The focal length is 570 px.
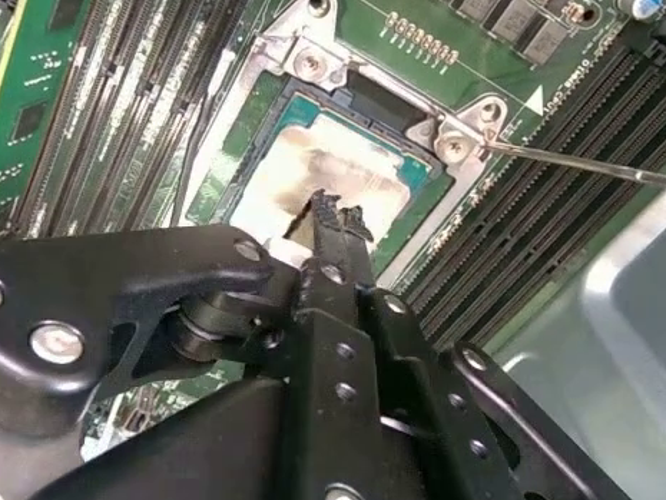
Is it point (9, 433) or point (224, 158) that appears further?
point (224, 158)

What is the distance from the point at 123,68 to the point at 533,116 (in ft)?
0.371

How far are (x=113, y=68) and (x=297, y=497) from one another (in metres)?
0.127

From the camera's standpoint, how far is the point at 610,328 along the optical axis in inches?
7.06

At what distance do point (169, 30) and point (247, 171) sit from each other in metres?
0.043

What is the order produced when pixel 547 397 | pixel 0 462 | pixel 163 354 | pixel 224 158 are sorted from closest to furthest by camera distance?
pixel 0 462 → pixel 163 354 → pixel 224 158 → pixel 547 397

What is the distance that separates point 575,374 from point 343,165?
0.322 ft

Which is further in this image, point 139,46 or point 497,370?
point 139,46

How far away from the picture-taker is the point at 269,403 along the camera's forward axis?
8.0cm

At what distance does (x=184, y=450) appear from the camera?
0.215 feet

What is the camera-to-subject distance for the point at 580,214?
182mm

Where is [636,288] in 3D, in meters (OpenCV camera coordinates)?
(0.092, 0.012, 0.180)

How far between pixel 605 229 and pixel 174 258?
14.5 cm

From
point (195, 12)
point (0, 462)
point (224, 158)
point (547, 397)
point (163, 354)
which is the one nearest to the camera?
point (0, 462)

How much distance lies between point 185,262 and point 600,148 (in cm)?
13.0

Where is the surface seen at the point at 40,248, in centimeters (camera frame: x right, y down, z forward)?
(-4.3, 0.0, 8.0)

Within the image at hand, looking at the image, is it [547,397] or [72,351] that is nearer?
[72,351]

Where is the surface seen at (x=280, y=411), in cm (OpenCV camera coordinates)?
(-0.8, 2.3, 7.9)

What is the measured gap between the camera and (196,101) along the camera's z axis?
15.4 cm

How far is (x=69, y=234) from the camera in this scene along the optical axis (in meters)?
0.173

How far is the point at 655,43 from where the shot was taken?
0.474 ft

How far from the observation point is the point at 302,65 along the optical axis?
14.7 centimetres

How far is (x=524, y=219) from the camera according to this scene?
18.1 cm
